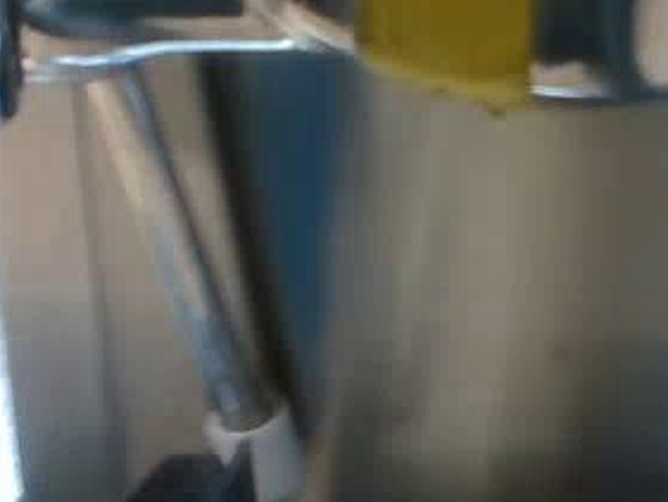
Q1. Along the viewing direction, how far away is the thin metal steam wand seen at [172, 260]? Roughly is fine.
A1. 223 mm.

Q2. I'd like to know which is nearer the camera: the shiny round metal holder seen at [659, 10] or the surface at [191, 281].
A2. The shiny round metal holder seen at [659, 10].

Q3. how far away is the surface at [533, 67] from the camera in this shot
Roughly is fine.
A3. 117 mm.

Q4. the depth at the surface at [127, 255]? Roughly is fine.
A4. 244 mm.

